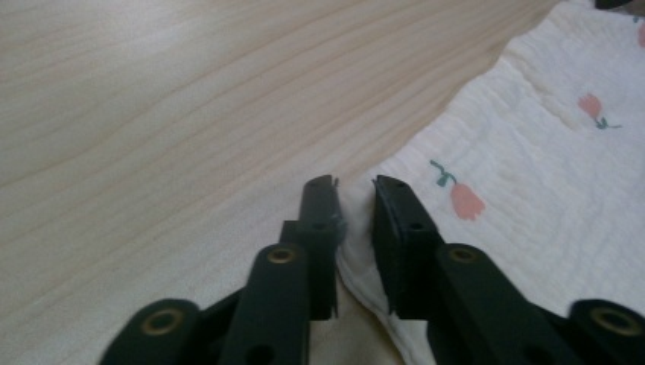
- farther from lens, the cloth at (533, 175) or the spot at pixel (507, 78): The spot at pixel (507, 78).
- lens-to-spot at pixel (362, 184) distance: 0.108 m.
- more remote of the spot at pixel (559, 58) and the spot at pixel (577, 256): The spot at pixel (559, 58).
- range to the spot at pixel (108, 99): 0.120 m.
